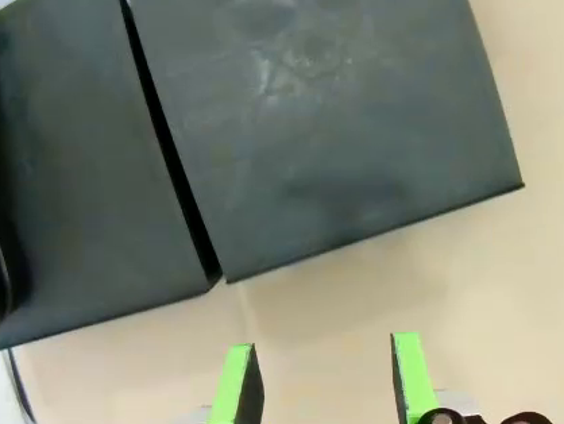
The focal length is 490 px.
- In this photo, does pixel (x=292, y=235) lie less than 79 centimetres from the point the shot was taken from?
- Yes.
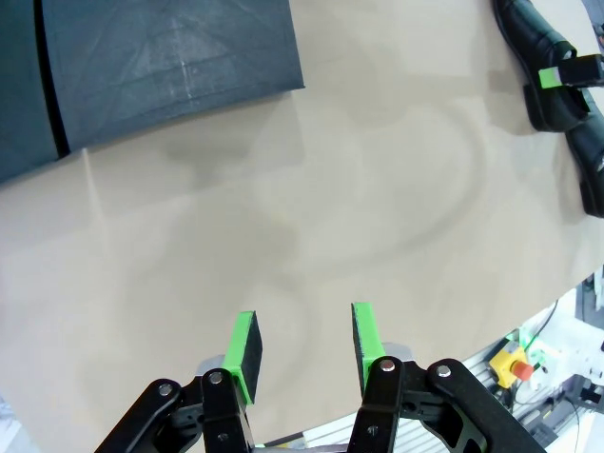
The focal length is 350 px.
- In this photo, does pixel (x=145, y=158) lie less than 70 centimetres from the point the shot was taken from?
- Yes.
